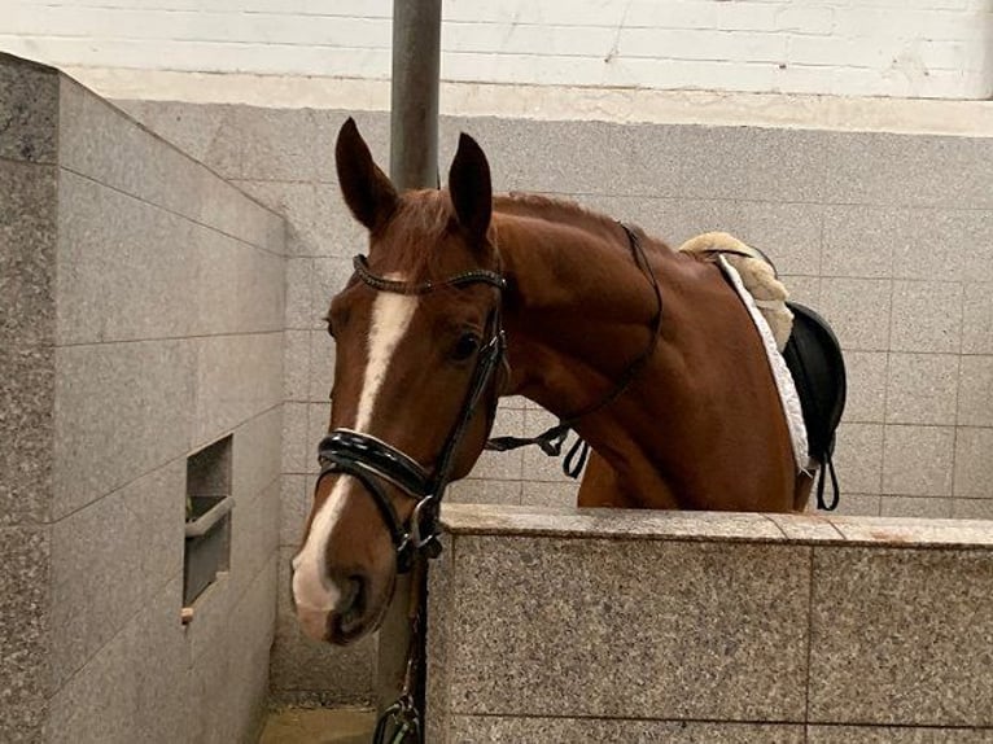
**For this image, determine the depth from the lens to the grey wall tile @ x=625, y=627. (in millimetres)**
2352mm

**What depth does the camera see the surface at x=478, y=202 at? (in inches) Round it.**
93in

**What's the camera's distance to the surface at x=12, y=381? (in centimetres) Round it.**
236cm

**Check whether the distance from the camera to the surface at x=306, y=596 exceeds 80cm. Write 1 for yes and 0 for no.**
1

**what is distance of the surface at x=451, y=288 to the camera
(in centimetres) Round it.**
232cm

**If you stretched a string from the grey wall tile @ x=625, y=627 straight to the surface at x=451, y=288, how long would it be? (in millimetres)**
643mm

